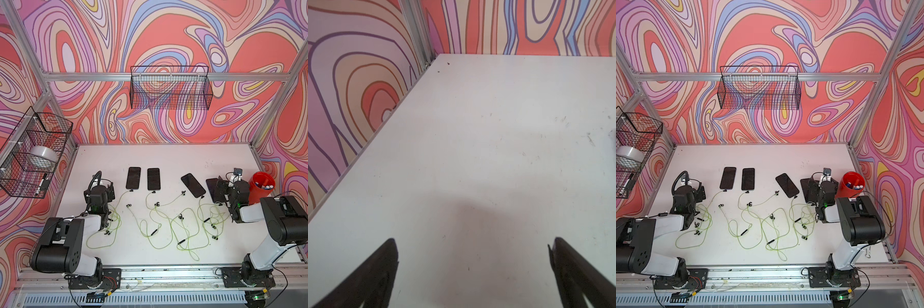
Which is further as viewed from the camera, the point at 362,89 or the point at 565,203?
the point at 362,89

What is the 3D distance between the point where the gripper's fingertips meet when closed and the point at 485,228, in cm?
8.1

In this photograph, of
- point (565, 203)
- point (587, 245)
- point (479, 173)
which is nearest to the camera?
point (587, 245)

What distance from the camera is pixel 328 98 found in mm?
276

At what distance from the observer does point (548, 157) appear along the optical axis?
20.3cm

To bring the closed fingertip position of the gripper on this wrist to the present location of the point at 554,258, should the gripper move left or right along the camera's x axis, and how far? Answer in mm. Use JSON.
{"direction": "right", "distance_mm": 43}

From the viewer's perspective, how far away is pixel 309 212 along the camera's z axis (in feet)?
0.875

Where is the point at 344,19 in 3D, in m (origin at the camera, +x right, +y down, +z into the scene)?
(-0.185, -0.199, 0.283)

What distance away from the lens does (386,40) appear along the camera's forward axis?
35.8cm

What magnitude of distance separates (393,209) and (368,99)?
0.229 metres

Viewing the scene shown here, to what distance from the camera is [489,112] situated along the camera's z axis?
268 mm

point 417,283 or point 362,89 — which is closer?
point 417,283

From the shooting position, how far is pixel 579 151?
0.201 meters

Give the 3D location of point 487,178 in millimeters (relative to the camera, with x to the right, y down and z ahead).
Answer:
(31, 27, 203)

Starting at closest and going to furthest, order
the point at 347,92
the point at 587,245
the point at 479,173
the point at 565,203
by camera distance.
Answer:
the point at 587,245, the point at 565,203, the point at 479,173, the point at 347,92

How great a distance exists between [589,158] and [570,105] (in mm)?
92

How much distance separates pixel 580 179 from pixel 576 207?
33 millimetres

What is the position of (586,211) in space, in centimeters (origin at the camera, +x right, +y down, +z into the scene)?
(12.3, 5.3, 16.3)

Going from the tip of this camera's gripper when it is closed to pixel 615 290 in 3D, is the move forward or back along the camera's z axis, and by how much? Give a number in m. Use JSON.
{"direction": "back", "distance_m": 0.037}

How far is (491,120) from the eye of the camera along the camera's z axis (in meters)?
0.258

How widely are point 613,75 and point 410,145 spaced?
349 millimetres

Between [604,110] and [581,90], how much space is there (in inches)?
1.98

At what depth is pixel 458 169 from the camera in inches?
8.61

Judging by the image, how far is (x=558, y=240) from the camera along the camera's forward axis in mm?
88

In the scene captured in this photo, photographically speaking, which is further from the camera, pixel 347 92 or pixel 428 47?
pixel 428 47

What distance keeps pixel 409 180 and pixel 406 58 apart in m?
0.314

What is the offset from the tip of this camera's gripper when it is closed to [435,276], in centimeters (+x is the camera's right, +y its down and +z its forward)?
(-3.0, 5.3, 6.2)
